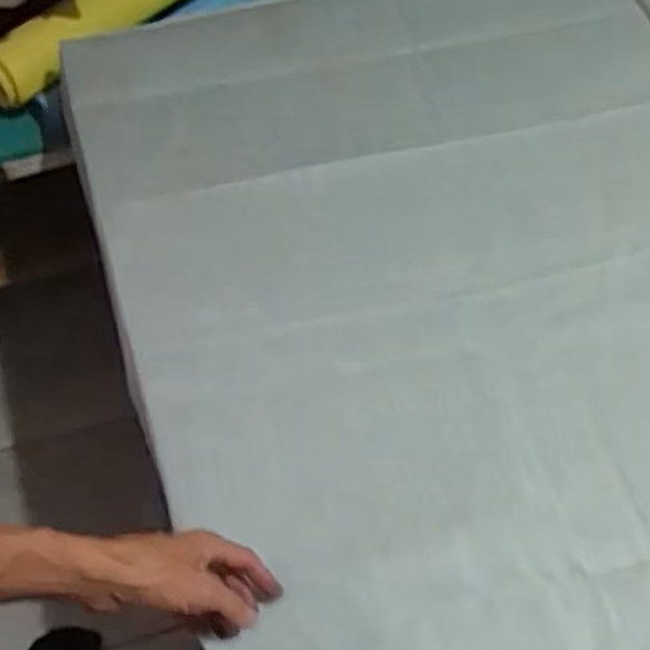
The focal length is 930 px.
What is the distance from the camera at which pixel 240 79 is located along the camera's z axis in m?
1.11

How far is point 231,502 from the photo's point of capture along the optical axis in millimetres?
826

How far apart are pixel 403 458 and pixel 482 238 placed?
262 millimetres

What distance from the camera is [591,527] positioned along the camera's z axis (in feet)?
2.65

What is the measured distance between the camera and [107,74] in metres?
1.11

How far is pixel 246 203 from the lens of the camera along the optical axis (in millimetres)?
991

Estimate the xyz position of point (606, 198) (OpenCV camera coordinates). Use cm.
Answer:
(29.8, -13.3, 101.5)

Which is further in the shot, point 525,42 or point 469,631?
point 525,42

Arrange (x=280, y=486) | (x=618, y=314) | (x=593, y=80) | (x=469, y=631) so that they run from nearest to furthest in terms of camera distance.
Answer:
(x=469, y=631) → (x=280, y=486) → (x=618, y=314) → (x=593, y=80)

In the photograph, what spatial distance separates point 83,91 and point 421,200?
422mm

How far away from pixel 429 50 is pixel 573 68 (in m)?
0.17

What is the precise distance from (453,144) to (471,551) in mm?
468

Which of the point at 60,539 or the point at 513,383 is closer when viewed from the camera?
the point at 60,539

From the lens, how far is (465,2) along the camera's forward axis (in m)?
1.19

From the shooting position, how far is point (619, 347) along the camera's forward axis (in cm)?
91.1

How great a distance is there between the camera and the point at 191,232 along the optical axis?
974 millimetres

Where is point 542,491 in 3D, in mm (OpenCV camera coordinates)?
(191, 147, 824)

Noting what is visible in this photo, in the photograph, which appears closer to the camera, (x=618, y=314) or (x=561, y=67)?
(x=618, y=314)

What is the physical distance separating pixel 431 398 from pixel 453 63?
18.46 inches

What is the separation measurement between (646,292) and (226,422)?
44.0 cm

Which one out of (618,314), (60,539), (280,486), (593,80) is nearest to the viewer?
(60,539)

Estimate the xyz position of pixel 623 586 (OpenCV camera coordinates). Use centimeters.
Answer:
(24.9, 21.8, 77.7)

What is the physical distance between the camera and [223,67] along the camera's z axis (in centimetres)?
111.9
